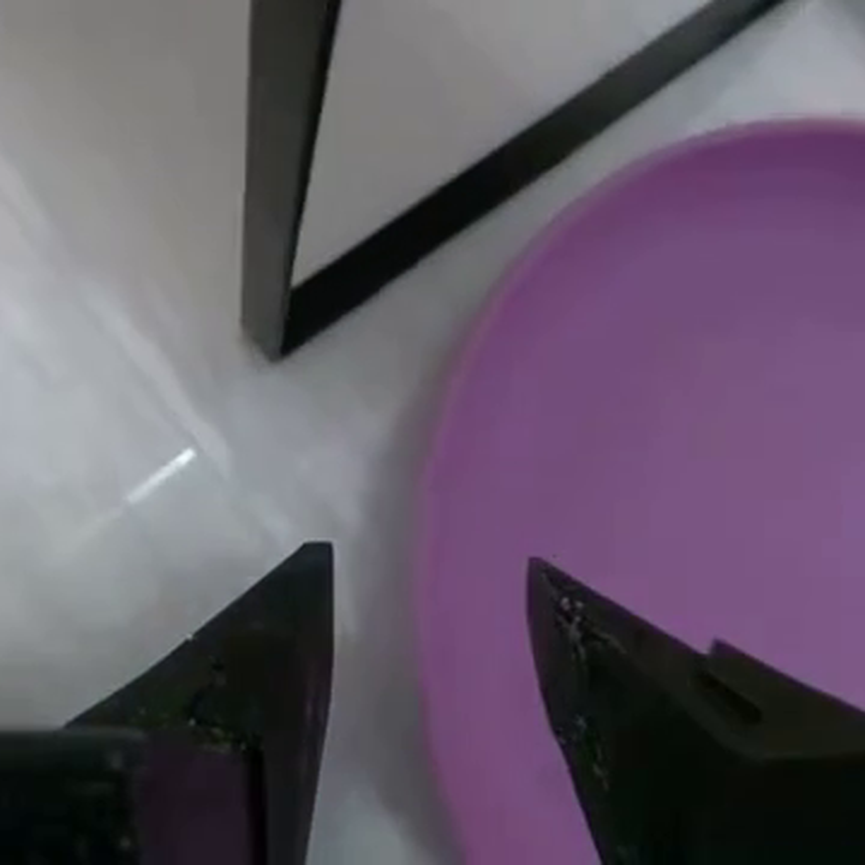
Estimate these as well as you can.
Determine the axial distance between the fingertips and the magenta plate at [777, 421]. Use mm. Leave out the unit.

69

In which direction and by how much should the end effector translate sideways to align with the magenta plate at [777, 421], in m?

0.087 to the right

